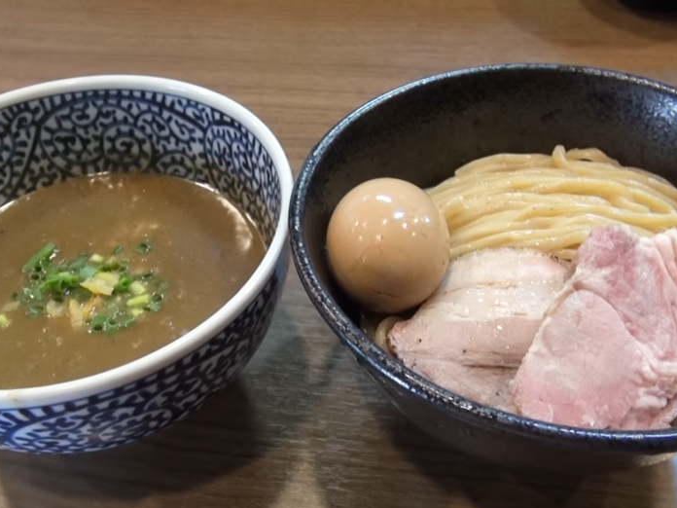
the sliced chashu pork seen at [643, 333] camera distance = 325 millimeters.
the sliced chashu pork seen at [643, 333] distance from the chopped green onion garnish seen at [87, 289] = 190 millimeters.
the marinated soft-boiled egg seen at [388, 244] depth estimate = 331 millimeters.
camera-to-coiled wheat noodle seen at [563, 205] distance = 384 millimeters.
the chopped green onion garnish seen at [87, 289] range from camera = 351 millimeters.
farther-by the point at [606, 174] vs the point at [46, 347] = 53 millimeters.
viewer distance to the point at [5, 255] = 369 millimeters.
